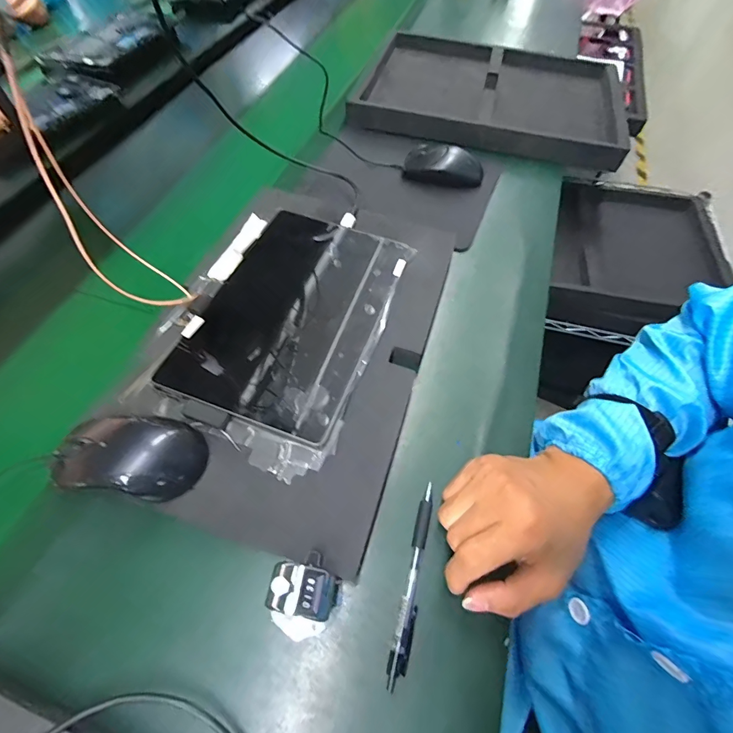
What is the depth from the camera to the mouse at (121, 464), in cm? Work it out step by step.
Edges: (60, 444), (206, 467)
Actual size across the view: about 11.5 cm
Apparent size = sqrt((206 - 60)^2 + (467 - 444)^2) = 148 px
Focal length: about 390 px
Distance from the camera = focal length * actual size / apparent size = 390 * 11.5 / 148 = 30.3 cm
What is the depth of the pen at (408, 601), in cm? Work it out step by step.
Edges: (432, 483), (390, 693)
Actual size across the view: about 16.3 cm
Apparent size = sqrt((432 - 390)^2 + (693 - 483)^2) = 214 px
Distance from the camera = focal length * actual size / apparent size = 390 * 16.3 / 214 = 29.7 cm
